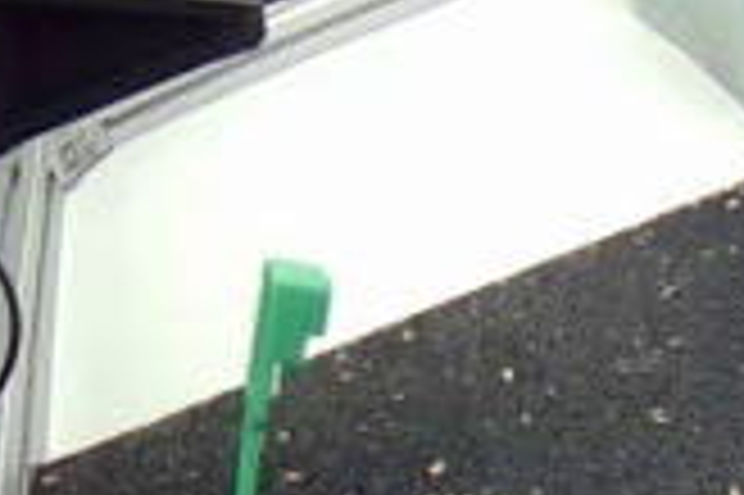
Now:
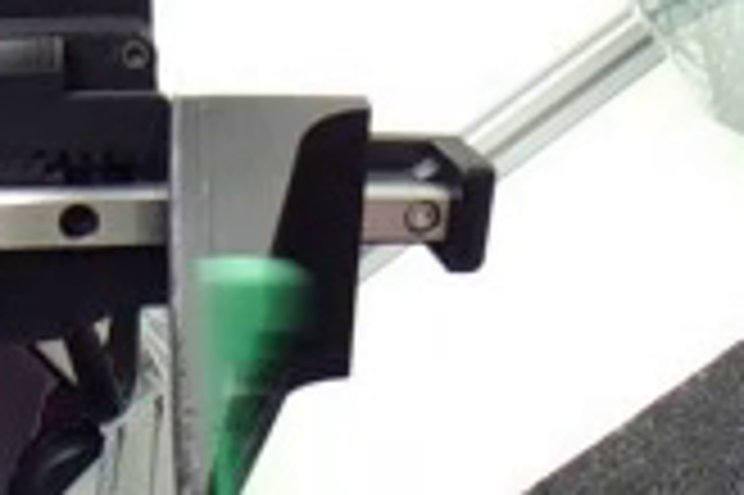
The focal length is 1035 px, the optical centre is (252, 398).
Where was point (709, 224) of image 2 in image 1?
[615, 110]
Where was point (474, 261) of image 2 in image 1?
moved
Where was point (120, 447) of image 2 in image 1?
out of view
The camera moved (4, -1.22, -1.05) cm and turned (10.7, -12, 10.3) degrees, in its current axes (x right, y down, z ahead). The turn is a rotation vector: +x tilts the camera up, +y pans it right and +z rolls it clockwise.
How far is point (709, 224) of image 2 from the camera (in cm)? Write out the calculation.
In image 1: (615, 110)
Lens distortion: too large to triangulate
Depth ~ 52.7 cm
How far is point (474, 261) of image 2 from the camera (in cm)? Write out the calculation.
In image 1: it moved, so can't triangulate
Depth ~ 18.4 cm
